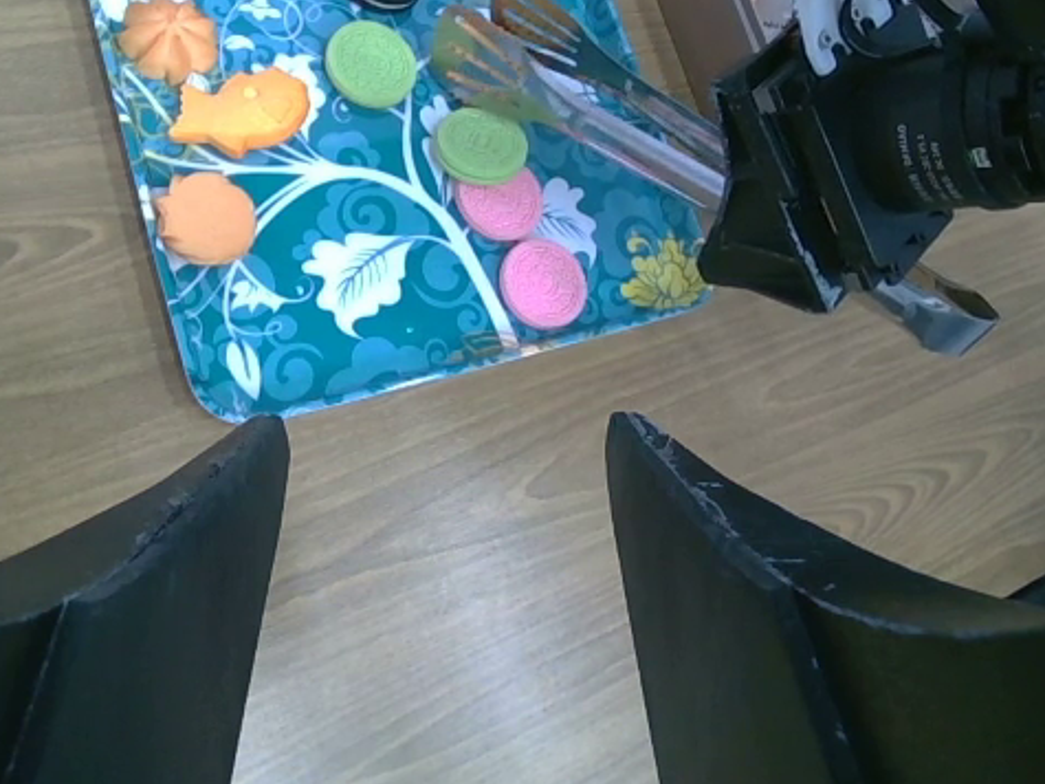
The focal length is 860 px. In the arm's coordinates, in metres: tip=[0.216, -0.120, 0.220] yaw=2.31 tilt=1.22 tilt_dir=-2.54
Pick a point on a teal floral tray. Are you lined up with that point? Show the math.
Teal floral tray: at (361, 294)
Where the gripper would land if lowered straight down: (268, 536)
Error right in the picture: about 0.035 m
Error up in the picture: about 0.105 m
Picture right, in the arm's axes = (cos(yaw), sin(yaw)) = (cos(2.31), sin(2.31)) = (-0.674, 0.739)
Picture up, in the arm's axes = (-sin(yaw), cos(yaw)) = (-0.739, -0.674)
Move = error right * picture right + error up * picture up = 0.035 * (-0.674, 0.739) + 0.105 * (-0.739, -0.674) = (-0.101, -0.045) m
New position = tip + move = (0.216, -0.120) + (-0.101, -0.045) = (0.115, -0.165) m
Distance to move = sqrt((-0.101)^2 + (-0.045)^2) = 0.111 m
Lined up (within 0.02 m)? 0.111 >= 0.02, so no
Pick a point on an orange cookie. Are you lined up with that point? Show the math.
Orange cookie: at (258, 111)
Where the gripper would land if lowered straight down: (268, 536)
Error right in the picture: about -0.017 m
Error up in the picture: about 0.178 m
Picture right, in the arm's axes = (cos(yaw), sin(yaw)) = (cos(2.31), sin(2.31)) = (-0.674, 0.739)
Picture up, in the arm's axes = (-sin(yaw), cos(yaw)) = (-0.739, -0.674)
Move = error right * picture right + error up * picture up = -0.017 * (-0.674, 0.739) + 0.178 * (-0.739, -0.674) = (-0.120, -0.133) m
New position = tip + move = (0.216, -0.120) + (-0.120, -0.133) = (0.096, -0.253) m
Distance to move = sqrt((-0.120)^2 + (-0.133)^2) = 0.179 m
Lined up (within 0.02 m)? 0.179 >= 0.02, so no
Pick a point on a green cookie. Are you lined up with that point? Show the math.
Green cookie: at (370, 62)
Where the gripper would land if lowered straight down: (268, 536)
Error right in the picture: about 0.033 m
Error up in the picture: about 0.219 m
Picture right, in the arm's axes = (cos(yaw), sin(yaw)) = (cos(2.31), sin(2.31)) = (-0.674, 0.739)
Picture up, in the arm's axes = (-sin(yaw), cos(yaw)) = (-0.739, -0.674)
Move = error right * picture right + error up * picture up = 0.033 * (-0.674, 0.739) + 0.219 * (-0.739, -0.674) = (-0.184, -0.123) m
New position = tip + move = (0.216, -0.120) + (-0.184, -0.123) = (0.032, -0.243) m
Distance to move = sqrt((-0.184)^2 + (-0.123)^2) = 0.221 m
Lined up (within 0.02 m)? 0.221 >= 0.02, so no
